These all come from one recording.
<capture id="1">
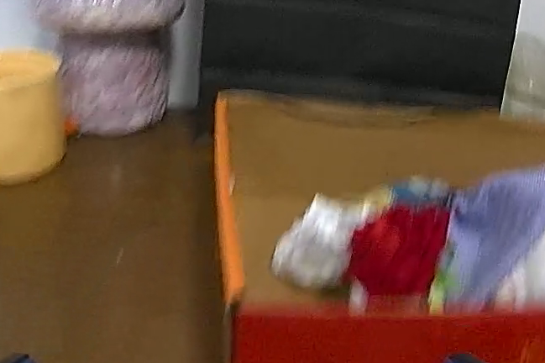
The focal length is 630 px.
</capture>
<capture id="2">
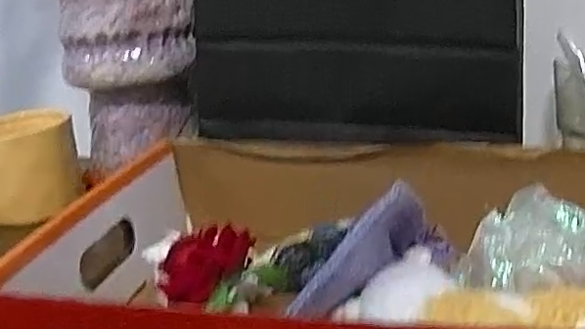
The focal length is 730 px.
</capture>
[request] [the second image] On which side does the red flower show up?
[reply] Left
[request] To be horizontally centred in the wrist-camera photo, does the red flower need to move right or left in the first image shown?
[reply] Left
